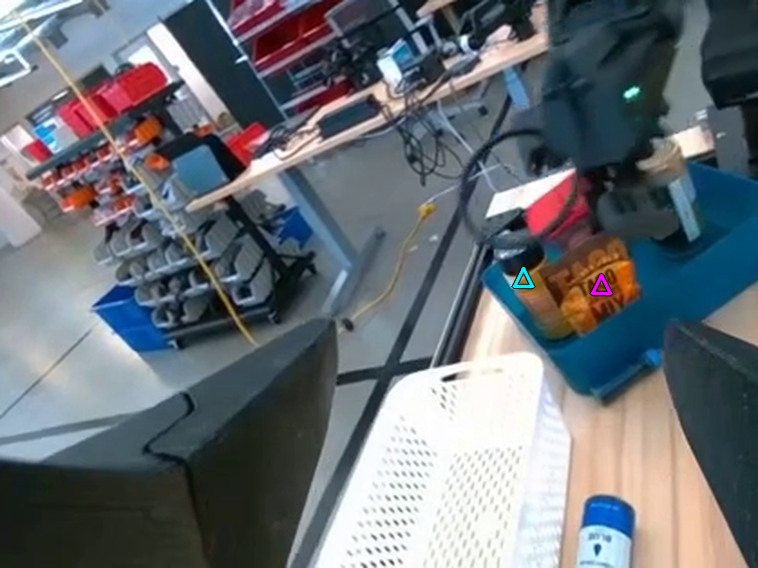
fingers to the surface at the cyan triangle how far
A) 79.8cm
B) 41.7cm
B)
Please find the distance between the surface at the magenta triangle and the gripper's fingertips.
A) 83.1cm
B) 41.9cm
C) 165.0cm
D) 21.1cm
B)
